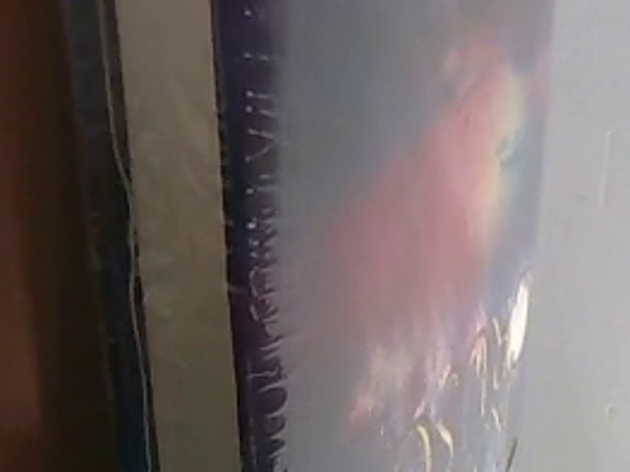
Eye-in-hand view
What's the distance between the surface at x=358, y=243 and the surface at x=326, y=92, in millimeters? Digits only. 22
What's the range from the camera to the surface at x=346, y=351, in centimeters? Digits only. 12.4
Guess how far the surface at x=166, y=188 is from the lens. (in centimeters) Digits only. 9.6
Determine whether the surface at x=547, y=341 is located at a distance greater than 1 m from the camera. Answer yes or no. no
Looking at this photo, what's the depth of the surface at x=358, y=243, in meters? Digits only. 0.124
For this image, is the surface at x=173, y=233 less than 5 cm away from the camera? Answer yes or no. no
